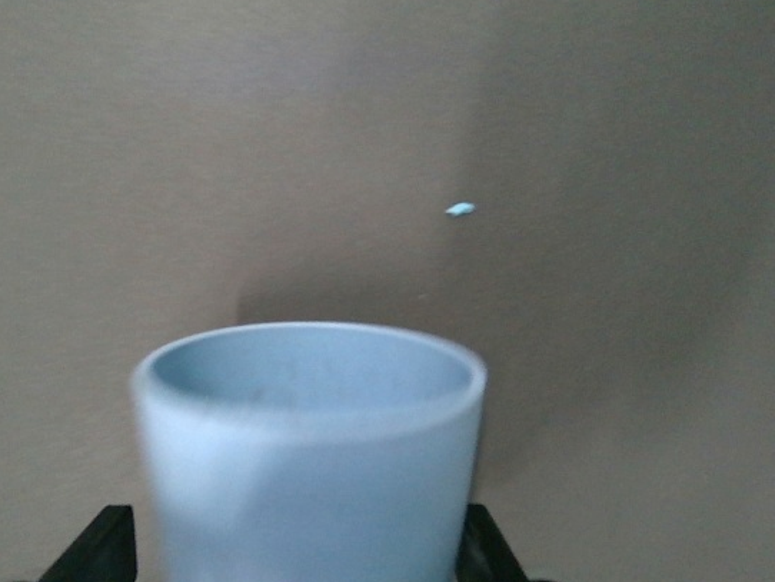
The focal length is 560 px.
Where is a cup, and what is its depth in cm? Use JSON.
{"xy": [309, 448], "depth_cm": 10.1}
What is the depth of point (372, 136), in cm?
16.5
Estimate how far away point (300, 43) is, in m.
0.162
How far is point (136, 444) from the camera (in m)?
0.175
